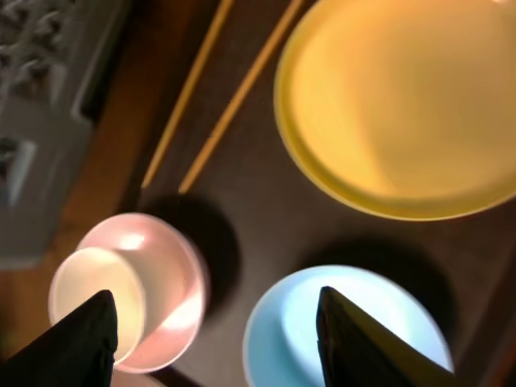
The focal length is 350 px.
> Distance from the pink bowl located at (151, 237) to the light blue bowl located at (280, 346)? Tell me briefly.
About 12.7 centimetres, straight-line.
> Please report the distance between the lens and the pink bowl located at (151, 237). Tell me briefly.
About 27.7 centimetres from the camera.
